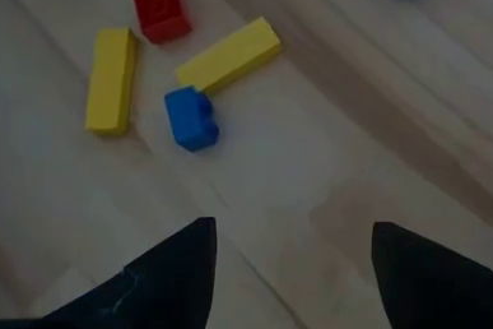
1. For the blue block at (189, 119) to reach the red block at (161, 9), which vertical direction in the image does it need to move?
up
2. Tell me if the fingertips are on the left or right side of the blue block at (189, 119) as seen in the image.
right
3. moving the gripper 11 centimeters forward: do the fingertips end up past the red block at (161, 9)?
no
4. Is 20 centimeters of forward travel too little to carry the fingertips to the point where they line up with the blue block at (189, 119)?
no
